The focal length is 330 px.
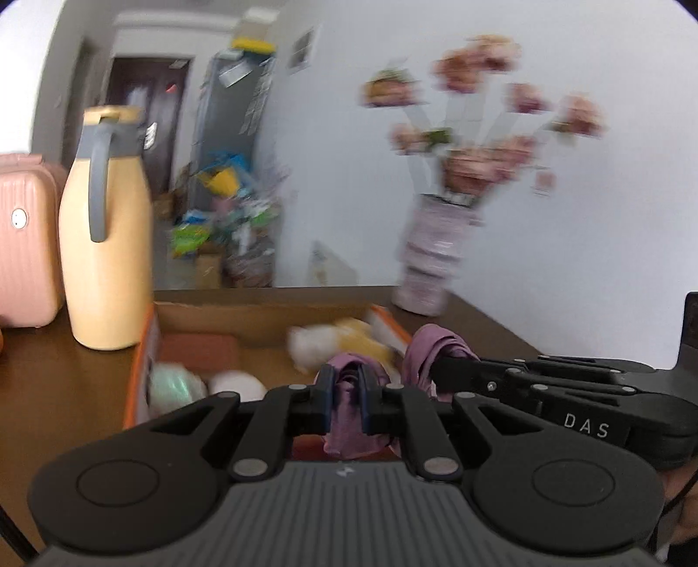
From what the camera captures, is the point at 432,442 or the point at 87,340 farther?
the point at 87,340

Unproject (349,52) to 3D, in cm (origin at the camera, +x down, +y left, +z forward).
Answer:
(-120.3, -1.0, 131.7)

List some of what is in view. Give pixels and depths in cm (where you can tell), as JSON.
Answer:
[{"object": "purple cloth", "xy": [349, 408]}, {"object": "cardboard box", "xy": [262, 321], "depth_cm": 44.4}]

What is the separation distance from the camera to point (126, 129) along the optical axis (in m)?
0.283

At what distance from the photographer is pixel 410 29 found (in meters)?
0.935

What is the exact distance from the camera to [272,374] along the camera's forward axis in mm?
404

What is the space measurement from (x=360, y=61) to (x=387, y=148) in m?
0.556

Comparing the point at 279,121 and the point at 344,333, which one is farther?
the point at 279,121

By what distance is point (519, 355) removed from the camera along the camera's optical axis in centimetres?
60.0

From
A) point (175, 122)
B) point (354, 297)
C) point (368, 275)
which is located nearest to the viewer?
point (354, 297)

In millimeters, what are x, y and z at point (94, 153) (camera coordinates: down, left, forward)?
(-140, 257, 235)

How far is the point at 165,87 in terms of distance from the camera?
320.2 centimetres

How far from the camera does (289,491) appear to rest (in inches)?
1.95

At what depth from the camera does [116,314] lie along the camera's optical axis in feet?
1.129

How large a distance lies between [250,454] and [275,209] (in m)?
2.076

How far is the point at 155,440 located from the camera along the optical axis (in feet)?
0.190

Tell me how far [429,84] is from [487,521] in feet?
3.785

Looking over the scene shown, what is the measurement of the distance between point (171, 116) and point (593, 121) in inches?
181.52
